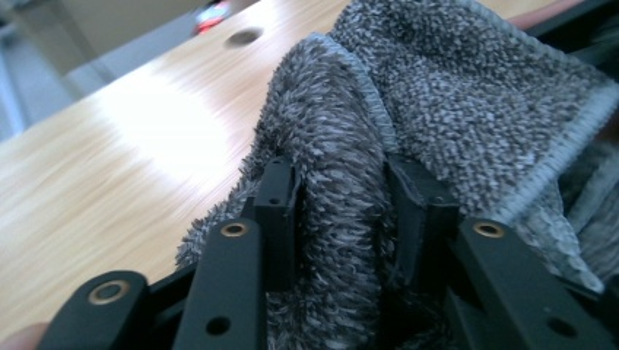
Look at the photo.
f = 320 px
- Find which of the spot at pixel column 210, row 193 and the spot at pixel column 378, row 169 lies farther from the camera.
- Of the spot at pixel column 210, row 193 and the spot at pixel column 378, row 169, the one with the larger depth is the spot at pixel column 210, row 193.
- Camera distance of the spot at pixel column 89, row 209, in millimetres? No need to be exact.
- Measured from the camera, the spot at pixel column 89, row 209 is 272 millimeters away.
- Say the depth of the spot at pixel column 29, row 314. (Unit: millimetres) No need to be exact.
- The z-distance from the camera to the spot at pixel column 29, row 314 is 215 millimeters.
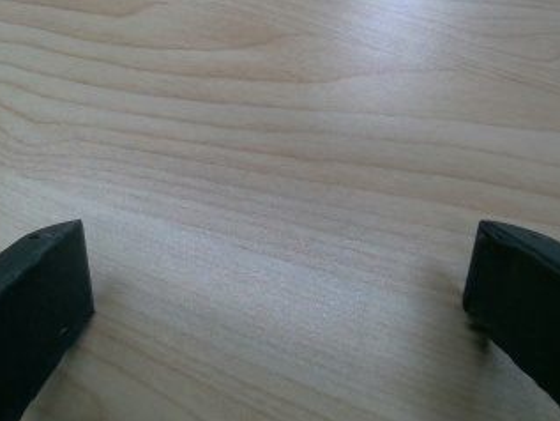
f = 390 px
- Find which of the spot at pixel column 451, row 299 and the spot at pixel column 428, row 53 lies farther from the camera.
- Of the spot at pixel column 451, row 299 and the spot at pixel column 428, row 53, the one with the larger depth is the spot at pixel column 428, row 53.
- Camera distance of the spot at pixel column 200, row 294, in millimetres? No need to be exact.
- Measured from the camera, the spot at pixel column 200, row 294 is 96 millimeters away.
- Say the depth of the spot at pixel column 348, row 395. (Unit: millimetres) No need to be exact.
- The z-distance from the camera to the spot at pixel column 348, row 395 is 89 millimeters.
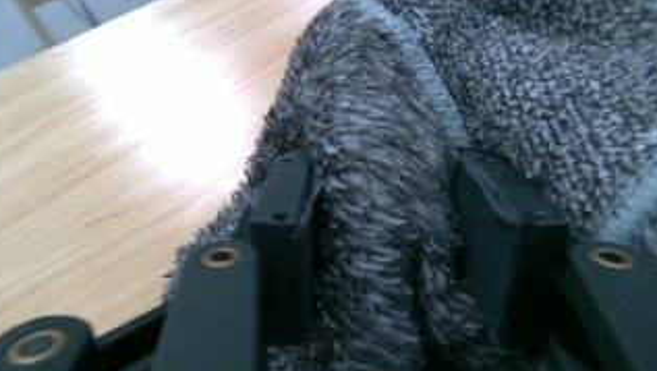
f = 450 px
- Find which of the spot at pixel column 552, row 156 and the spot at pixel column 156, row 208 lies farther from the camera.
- Of the spot at pixel column 552, row 156 and the spot at pixel column 156, row 208, the one with the larger depth is the spot at pixel column 156, row 208.
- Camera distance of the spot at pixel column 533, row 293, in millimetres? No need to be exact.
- Measured from the camera, the spot at pixel column 533, row 293 is 75 millimeters away.
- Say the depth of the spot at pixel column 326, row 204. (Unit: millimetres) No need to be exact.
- The z-distance from the camera to the spot at pixel column 326, row 204 is 94 millimeters.
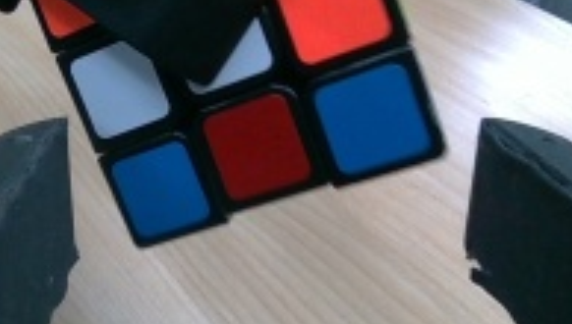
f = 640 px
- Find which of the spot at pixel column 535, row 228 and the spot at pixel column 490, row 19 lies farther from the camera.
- Of the spot at pixel column 535, row 228 and the spot at pixel column 490, row 19, the one with the larger depth is the spot at pixel column 490, row 19.
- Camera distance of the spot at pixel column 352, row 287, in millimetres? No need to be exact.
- Measured from the camera, the spot at pixel column 352, row 287 is 233 millimeters away.
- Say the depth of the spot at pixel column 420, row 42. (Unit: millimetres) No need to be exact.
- The z-distance from the camera to the spot at pixel column 420, row 42 is 419 millimeters.
